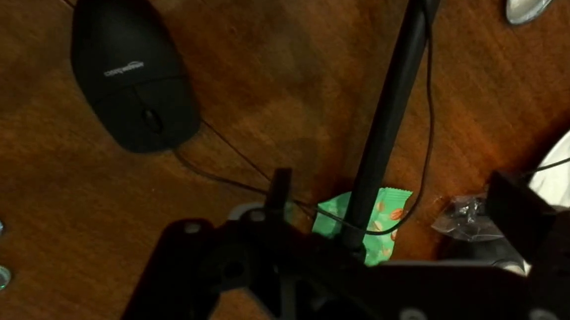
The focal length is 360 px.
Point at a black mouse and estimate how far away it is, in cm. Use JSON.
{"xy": [129, 69], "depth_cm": 20.9}
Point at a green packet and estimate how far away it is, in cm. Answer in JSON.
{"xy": [387, 215], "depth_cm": 30.8}
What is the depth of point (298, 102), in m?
0.278
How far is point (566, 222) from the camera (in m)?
0.113
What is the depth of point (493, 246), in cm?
31.8
